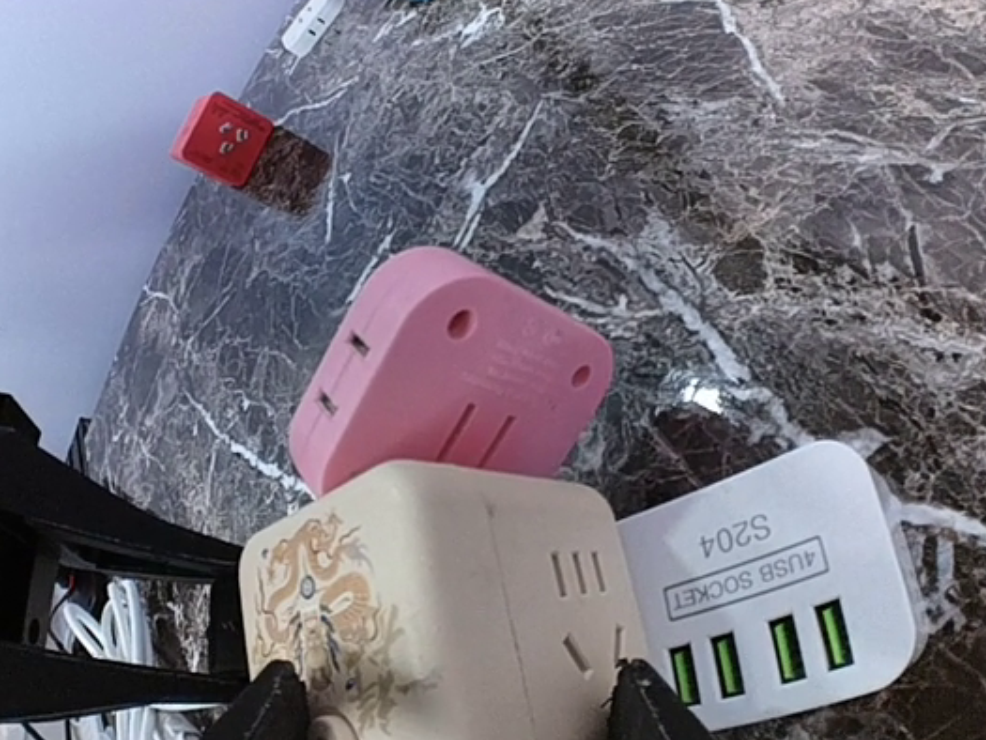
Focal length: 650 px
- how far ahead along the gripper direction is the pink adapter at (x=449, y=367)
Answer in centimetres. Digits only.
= 4.9
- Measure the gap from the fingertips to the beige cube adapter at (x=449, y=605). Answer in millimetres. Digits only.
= 21
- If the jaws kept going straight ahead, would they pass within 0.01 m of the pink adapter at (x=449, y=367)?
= No.
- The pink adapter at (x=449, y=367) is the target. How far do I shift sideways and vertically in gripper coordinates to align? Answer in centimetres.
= left: 0.2 / up: 3.4
